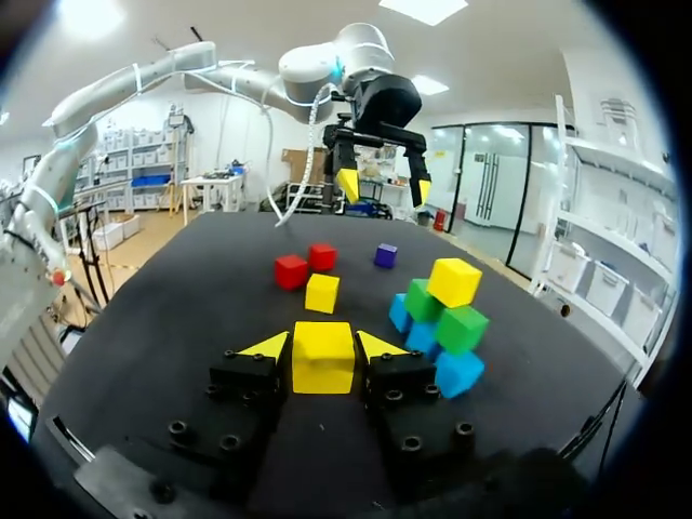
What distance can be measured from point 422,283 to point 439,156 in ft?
17.04

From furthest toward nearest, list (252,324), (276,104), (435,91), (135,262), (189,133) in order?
(189,133) → (435,91) → (135,262) → (276,104) → (252,324)

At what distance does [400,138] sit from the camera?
277mm

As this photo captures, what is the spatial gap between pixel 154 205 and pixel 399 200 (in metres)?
5.01

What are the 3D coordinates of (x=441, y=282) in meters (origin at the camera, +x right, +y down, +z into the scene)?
(0.088, 0.025, 0.165)

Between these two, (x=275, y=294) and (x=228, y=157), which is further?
(x=228, y=157)

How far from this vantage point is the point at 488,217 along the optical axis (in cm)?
330.6

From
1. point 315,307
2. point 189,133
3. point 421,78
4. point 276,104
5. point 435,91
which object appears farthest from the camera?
point 189,133

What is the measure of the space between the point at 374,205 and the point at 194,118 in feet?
12.98

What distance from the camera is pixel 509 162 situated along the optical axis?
267.0 cm

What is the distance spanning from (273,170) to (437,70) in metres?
3.37

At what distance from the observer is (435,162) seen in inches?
176.06

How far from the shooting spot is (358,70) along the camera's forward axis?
0.26 metres

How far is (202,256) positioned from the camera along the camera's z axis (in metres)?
0.32

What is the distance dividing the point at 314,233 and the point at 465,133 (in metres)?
4.67

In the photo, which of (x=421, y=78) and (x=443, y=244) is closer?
(x=443, y=244)

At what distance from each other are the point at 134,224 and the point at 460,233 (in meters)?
5.46

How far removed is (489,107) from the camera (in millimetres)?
2718

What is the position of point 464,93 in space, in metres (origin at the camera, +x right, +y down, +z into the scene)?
(2.281, -2.690, 2.693)

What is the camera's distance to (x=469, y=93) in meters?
2.60

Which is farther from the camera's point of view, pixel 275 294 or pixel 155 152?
pixel 155 152

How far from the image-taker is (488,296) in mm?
303

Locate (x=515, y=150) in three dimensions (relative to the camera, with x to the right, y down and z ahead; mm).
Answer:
(2973, -1618, 2506)
